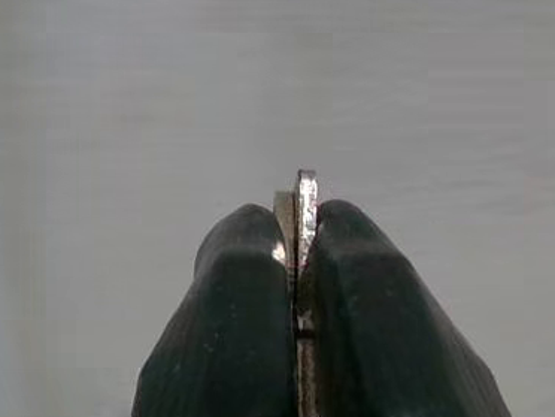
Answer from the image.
Q1. Please tell me whether the thin metal key at pixel x=308, y=202 or the spot at x=8, y=335 is farther from the camera. Tell me briefly.
A1. My answer is the spot at x=8, y=335.

Q2. Please tell me whether the spot at x=27, y=383 or the spot at x=26, y=166 is farther from the camera. Tell me briefly.
A2. My answer is the spot at x=27, y=383.

Q3. Please tell me whether the spot at x=64, y=328 or the spot at x=248, y=298 is farther from the camera. Tell me briefly.
A3. My answer is the spot at x=64, y=328.

Q4. How much distance separates the camera from the spot at x=199, y=381? Tell me briefly.
A4. Somewhere near 61 millimetres.

Q5. How far is the spot at x=360, y=302 from me, looking through this camera? Tell me briefly.
A5. Somewhere near 70 millimetres.

